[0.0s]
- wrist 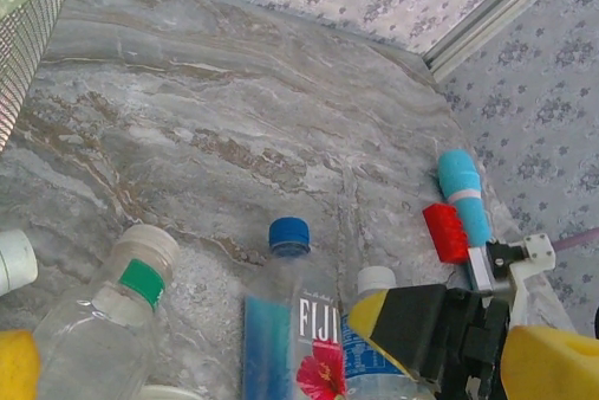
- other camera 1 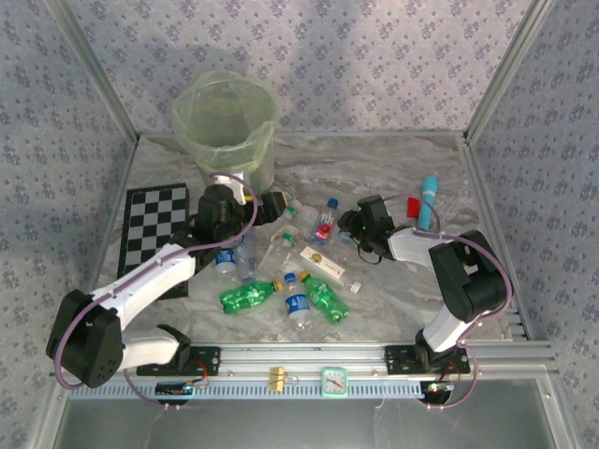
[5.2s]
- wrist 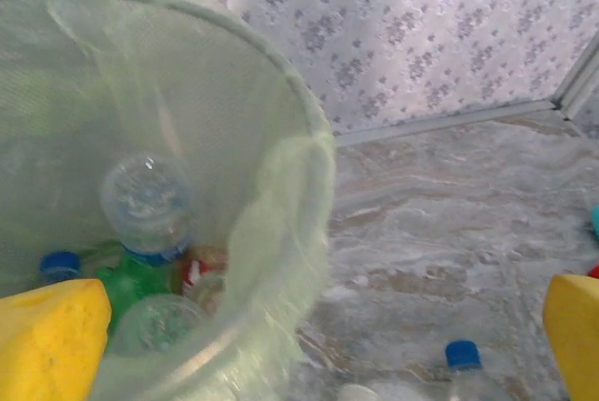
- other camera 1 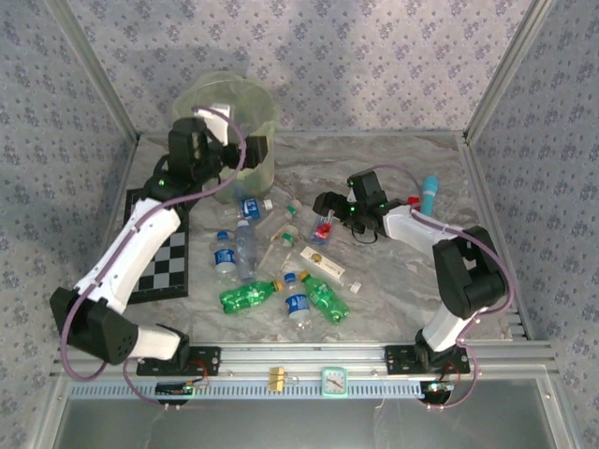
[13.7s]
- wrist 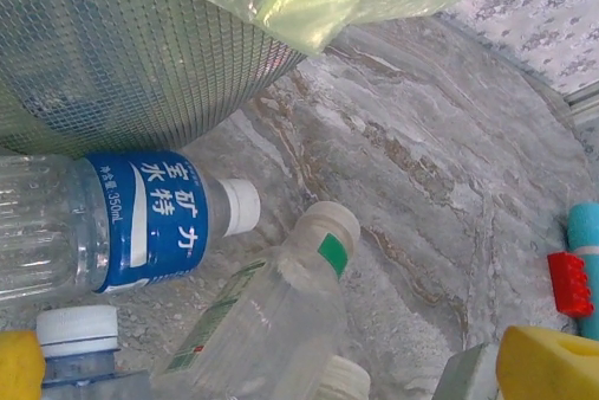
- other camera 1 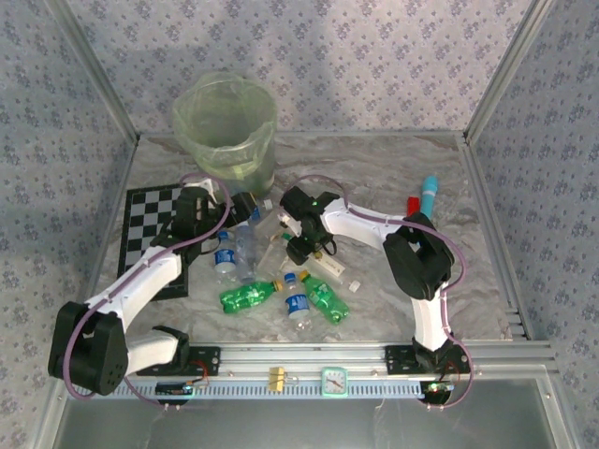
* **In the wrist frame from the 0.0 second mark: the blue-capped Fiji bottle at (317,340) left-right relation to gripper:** Right
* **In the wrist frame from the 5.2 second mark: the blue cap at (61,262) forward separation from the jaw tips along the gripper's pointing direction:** 233 mm
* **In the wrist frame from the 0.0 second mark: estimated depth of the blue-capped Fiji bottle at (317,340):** 288 mm
